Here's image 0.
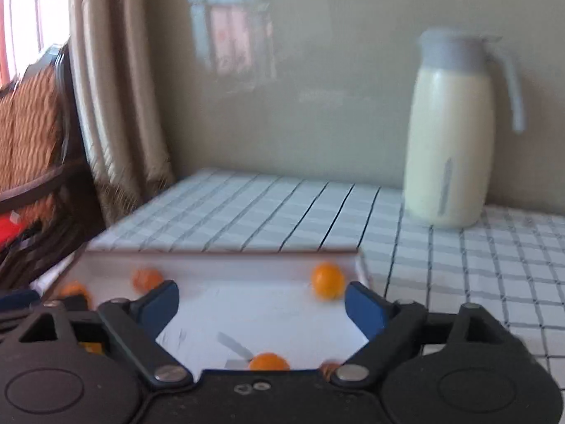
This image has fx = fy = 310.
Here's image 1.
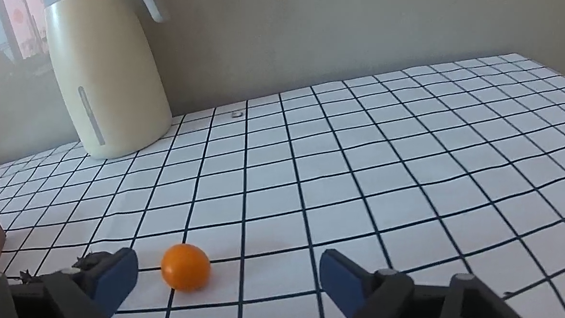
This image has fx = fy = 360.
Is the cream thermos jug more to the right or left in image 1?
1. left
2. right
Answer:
1
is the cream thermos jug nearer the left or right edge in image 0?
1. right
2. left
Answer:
1
